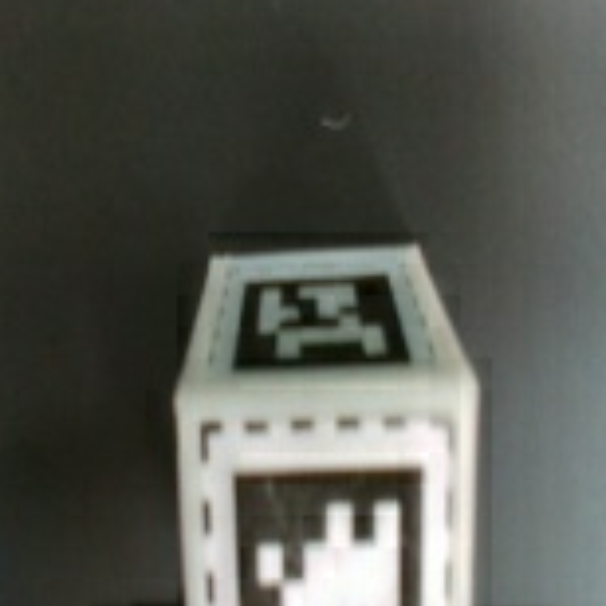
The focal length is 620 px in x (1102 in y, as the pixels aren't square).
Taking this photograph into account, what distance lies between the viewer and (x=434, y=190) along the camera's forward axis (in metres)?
0.092

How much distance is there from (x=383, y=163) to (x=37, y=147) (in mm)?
51

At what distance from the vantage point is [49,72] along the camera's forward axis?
0.088m

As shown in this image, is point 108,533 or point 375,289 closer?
point 375,289

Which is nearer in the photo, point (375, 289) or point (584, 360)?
point (375, 289)

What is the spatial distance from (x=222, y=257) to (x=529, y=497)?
0.053m

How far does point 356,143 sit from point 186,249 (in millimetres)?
27

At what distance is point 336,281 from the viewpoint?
0.077 m

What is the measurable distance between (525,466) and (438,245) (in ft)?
0.082

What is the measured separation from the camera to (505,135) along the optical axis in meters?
0.091

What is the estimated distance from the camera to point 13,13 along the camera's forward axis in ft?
0.285

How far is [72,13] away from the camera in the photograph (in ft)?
0.285

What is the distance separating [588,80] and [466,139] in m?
0.017

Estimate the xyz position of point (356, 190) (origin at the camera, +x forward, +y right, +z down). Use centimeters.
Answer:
(9.2, 0.8, -0.9)

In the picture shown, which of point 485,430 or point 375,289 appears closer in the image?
point 375,289

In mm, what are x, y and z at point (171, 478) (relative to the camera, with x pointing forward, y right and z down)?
(99, -21, 16)

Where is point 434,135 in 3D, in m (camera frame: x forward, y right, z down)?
(0.091, 0.019, -0.014)

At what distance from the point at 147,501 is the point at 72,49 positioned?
4.1cm

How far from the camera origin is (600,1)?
8.8 cm

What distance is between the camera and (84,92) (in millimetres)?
89

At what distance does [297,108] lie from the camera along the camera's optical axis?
0.090 metres
